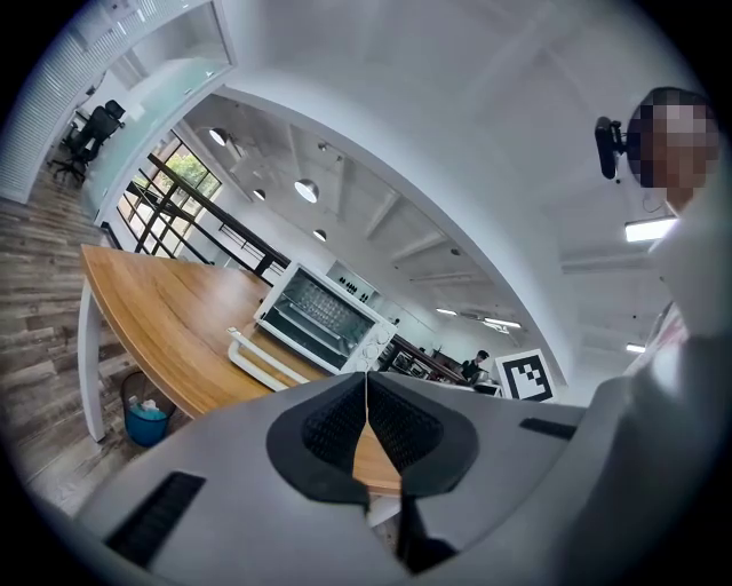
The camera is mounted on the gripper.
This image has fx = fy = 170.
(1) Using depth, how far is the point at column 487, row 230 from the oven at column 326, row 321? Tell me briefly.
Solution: About 184 centimeters.
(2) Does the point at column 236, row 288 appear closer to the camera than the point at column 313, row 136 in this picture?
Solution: Yep
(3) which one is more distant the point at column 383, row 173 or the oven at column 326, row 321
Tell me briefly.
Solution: Probably the point at column 383, row 173.
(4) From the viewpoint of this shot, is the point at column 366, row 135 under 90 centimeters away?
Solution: Nope
